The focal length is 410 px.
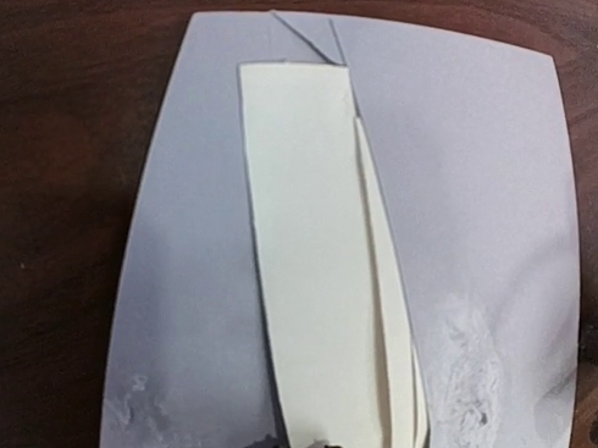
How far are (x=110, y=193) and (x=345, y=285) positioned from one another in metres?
0.057

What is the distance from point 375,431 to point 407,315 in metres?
0.032

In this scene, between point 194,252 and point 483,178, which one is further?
point 483,178

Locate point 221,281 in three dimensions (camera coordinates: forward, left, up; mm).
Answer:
(86, 17, -12)

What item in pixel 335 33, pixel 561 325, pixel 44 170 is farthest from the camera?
pixel 561 325

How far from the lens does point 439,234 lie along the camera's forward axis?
0.106m

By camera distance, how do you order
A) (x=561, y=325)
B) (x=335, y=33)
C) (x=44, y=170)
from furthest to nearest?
(x=561, y=325) > (x=335, y=33) > (x=44, y=170)

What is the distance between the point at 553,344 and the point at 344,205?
9.8 cm

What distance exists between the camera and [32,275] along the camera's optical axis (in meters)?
0.072

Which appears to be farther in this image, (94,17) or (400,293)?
(400,293)

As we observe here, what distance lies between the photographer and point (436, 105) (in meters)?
0.106

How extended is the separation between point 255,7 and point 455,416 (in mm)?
124

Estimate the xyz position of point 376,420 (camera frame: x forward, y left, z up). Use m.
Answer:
(0.096, -0.020, -0.050)

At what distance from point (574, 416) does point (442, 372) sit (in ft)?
0.308

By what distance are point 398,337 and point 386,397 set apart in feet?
0.053

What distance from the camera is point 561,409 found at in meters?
0.129

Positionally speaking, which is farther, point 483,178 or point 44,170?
point 483,178

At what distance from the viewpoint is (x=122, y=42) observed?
0.079 m

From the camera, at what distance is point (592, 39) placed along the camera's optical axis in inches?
5.68

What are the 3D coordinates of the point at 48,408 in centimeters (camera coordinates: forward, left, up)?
(7.2, 5.5, -3.9)

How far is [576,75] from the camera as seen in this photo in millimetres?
136

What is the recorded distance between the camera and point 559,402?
0.419ft

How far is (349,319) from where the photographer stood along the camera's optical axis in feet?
0.313
